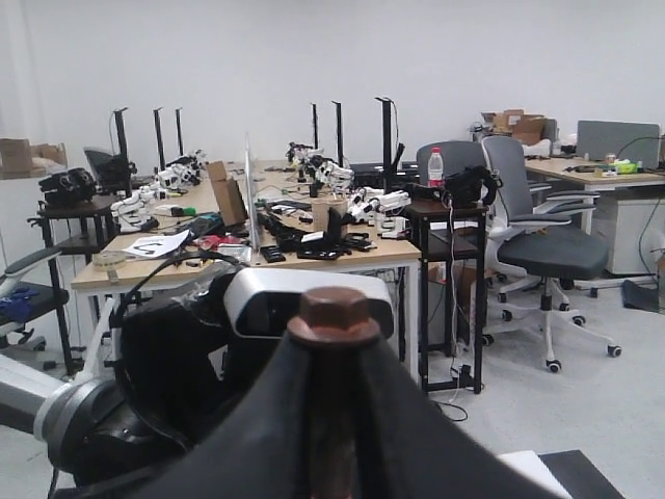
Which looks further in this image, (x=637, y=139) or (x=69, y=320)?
(x=637, y=139)

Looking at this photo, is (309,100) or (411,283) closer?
(411,283)

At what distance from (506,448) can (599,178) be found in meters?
1.861

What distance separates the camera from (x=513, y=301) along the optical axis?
2.923 meters

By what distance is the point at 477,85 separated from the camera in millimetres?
4094

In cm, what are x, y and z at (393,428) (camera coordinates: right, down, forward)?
(0.9, 3.1, 7.7)

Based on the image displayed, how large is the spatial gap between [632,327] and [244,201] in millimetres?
2081

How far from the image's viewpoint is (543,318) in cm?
257.2

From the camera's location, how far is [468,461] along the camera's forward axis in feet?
0.224

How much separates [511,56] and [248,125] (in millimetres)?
2141

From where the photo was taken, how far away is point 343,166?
3.200 m

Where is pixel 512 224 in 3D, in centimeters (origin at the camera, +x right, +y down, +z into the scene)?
(80.9, -0.6, 232.0)

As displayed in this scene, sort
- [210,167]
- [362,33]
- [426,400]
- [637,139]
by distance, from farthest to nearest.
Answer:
[362,33] > [637,139] > [210,167] > [426,400]

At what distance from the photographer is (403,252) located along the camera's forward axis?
5.952 ft

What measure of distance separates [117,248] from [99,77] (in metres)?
2.313

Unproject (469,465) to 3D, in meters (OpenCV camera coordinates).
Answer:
(0.018, 0.031, 0.067)

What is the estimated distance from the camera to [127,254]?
1.855 metres

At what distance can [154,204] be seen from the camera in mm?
2558

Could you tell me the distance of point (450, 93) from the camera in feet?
13.413

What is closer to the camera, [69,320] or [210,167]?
[210,167]

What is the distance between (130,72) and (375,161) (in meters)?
1.962

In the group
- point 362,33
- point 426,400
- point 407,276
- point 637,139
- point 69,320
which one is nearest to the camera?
point 426,400

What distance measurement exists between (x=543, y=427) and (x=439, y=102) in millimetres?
2786
